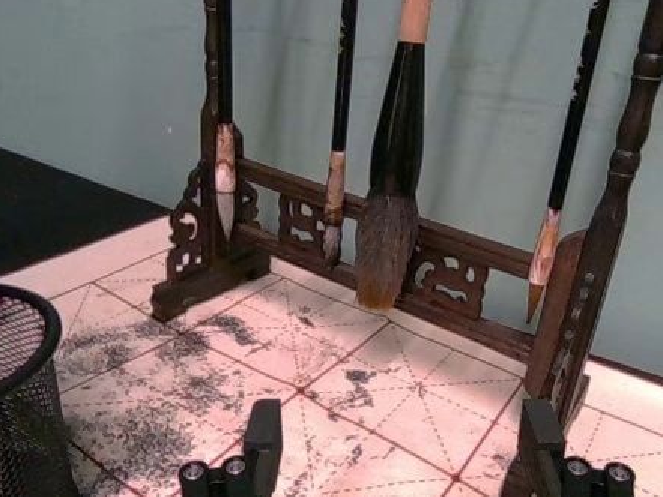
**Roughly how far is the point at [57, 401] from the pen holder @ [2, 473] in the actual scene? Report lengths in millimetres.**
37 millimetres

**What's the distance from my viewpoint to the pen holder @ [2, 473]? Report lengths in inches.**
8.3 inches

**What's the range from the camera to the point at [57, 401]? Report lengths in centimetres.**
24.4 centimetres

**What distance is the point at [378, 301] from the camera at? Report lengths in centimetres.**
32.3 centimetres

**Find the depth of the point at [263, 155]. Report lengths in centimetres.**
51.4 centimetres

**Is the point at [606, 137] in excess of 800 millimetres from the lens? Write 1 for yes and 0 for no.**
0

